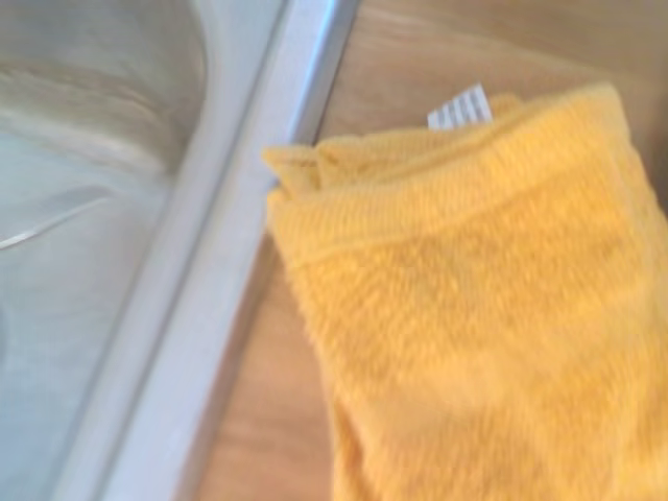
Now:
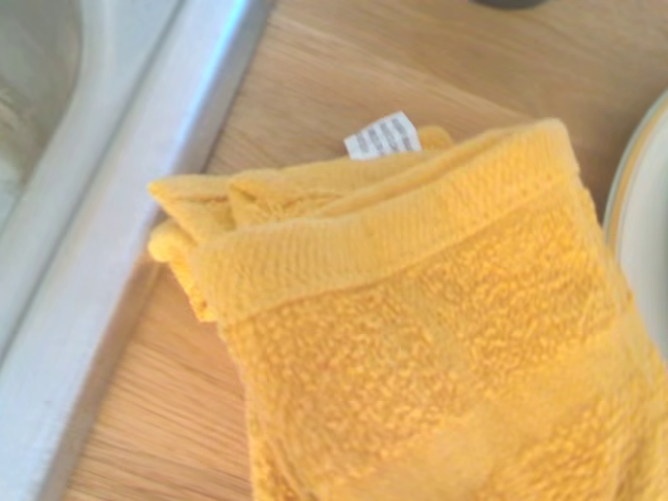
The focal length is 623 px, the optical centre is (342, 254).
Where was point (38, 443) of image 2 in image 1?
[197, 383]
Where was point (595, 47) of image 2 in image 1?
out of view
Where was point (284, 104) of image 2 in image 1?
[373, 89]
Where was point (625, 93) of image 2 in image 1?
out of view
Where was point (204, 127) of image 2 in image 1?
[306, 119]
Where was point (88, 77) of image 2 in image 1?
[210, 87]
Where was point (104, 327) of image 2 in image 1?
[240, 291]
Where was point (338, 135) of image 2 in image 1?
[423, 111]
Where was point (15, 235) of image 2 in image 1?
[166, 222]
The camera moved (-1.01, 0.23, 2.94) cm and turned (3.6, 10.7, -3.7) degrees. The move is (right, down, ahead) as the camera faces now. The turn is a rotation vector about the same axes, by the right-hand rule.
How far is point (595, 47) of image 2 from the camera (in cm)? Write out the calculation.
Same point in image 1: out of view, so can't triangulate
Depth: about 26.1 cm
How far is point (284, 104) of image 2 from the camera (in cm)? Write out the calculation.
Same point in image 1: (373, 89)
Lens distortion: small
Corrected for the turn = (373, 89) rotated by (-3.6, -10.7, 3.7) degrees = (266, 128)
Disparity in y = 128 - 104 = 24 px
Pixels from centre = 128 - 254 = -126 px
Depth = (focal length * move down - pixels from centre * move ahead) / disparity = (623 * 0.23 - (-126) * 2.94) / 24 = (143.29 - (-370.44)) / 24 = 513.73 / 24 = 21.4 cm
